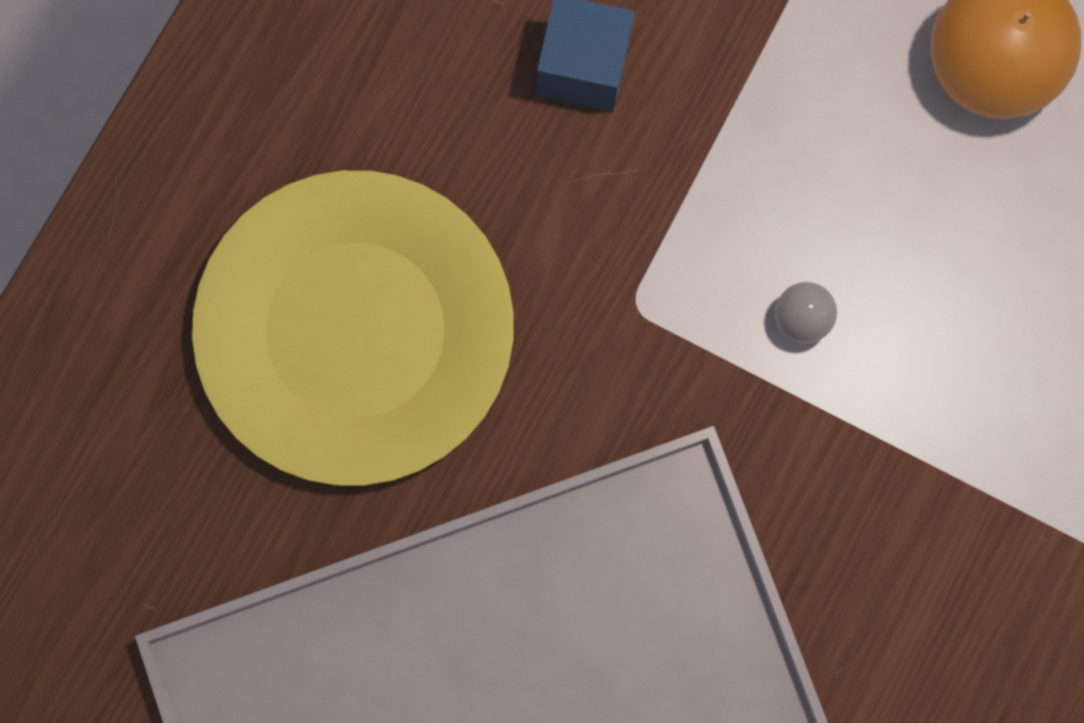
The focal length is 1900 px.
dist the surface at (600, 598) to the plate at (352, 328):
7.3 inches
viewer distance to the ball at (806, 312):
37.1 inches
the surface at (536, 604) distance from lens:
37.2 inches
measured depth of the surface at (536, 124):
39.0 inches
sensor-to-cube at (584, 53) distance:
37.6 inches
the plate at (352, 328) range from camera:
38.1 inches
estimated depth of the surface at (390, 642):
37.1 inches
